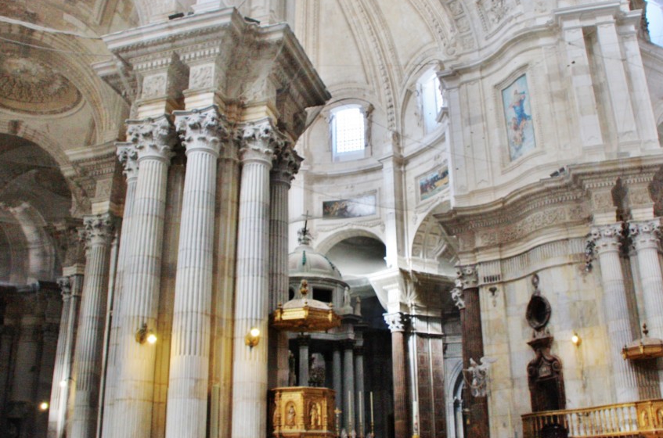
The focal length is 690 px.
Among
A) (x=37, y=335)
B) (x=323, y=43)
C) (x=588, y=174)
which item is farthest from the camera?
(x=323, y=43)

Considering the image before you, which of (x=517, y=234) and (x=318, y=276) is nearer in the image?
(x=517, y=234)

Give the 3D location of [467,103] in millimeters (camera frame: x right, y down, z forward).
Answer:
(4532, -3838, 22757)

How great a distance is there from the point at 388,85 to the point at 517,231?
13285 millimetres

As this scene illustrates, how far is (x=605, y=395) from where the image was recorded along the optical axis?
16998 millimetres

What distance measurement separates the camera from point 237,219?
42.9 ft

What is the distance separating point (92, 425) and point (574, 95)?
50.3 ft

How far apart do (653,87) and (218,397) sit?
691 inches

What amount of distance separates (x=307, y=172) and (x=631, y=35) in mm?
15714

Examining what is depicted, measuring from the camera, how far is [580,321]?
17935mm

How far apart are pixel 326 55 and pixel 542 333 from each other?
18954 millimetres

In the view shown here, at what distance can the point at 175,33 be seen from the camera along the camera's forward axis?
13268 mm

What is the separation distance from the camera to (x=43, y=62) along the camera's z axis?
1901 centimetres

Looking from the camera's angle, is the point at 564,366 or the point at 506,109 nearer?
the point at 564,366

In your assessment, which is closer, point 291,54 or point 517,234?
point 291,54

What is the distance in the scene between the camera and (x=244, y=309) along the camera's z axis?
12291 mm

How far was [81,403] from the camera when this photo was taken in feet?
50.8

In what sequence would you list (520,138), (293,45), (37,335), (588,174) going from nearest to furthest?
(293,45), (588,174), (520,138), (37,335)

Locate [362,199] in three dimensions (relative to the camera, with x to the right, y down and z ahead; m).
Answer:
(1.39, -0.90, 31.09)

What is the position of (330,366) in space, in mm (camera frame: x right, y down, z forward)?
(-30, 6180, 28608)

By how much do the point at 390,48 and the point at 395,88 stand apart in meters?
1.86

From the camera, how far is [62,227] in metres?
22.7

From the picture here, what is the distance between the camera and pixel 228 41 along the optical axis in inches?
520
